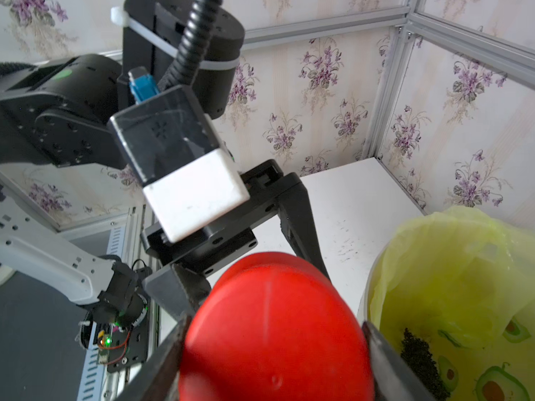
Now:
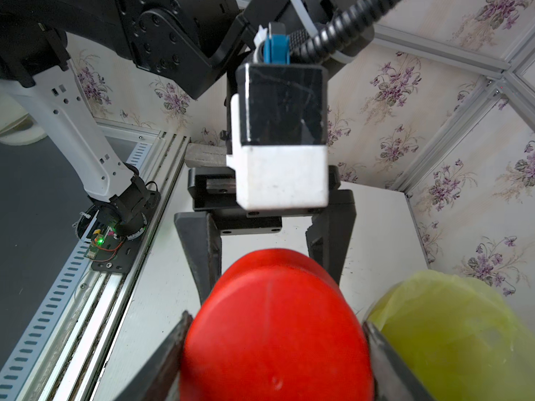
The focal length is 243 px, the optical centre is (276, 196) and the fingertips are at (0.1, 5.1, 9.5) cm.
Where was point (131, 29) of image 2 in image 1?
[35, 137]
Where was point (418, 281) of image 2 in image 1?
[403, 234]
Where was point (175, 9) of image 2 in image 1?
[63, 102]
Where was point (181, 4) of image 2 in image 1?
[67, 95]
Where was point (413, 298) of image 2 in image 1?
[405, 252]
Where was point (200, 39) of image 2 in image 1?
[98, 116]
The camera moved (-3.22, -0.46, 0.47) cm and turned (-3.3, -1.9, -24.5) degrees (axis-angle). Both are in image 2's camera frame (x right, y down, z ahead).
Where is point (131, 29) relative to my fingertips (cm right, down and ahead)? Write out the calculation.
In image 1: (35, 137)
Lens distortion: small
Corrected for the turn = (35, 137) rotated by (3.3, 1.9, 24.5) degrees = (92, 31)
Parallax in x = 92 - 131 = -39 px
Pixels from centre = 92 - 276 = -184 px
Depth = (focal length * move right - pixels from centre * move ahead) / parallax = (243 * (-3.22) - (-184) * 0.47) / (-39) = (-782.46 - (-86.48)) / (-39) = -695.98 / (-39) = 17.8 cm
Right of the camera ~ -10.7 cm
Down from the camera ~ -11.4 cm
Offset = (right, down, depth) - fingertips = (-10.7, -11.4, 17.8) - (0.1, 5.1, 9.5) = (-10.8, -16.5, 8.3) cm
Between the fingers? no
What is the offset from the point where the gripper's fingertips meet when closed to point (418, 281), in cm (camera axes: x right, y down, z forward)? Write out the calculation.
In image 1: (403, 234)
Lens distortion: small
Corrected for the turn = (403, 234) rotated by (3.3, 1.9, 24.5) degrees = (387, 272)
Parallax in x = 387 - 418 = -31 px
Pixels from centre = 387 - 276 = 111 px
Depth = (focal length * move right - pixels from centre * move ahead) / parallax = (243 * (-3.22) - 111 * 0.47) / (-31) = (-782.46 - 52.17) / (-31) = -834.63 / (-31) = 26.9 cm
Right of the camera ~ 15.8 cm
Down from the camera ~ 8.8 cm
Offset = (right, down, depth) - fingertips = (15.8, 8.8, 26.9) - (0.1, 5.1, 9.5) = (15.7, 3.7, 17.4) cm
Between the fingers? no
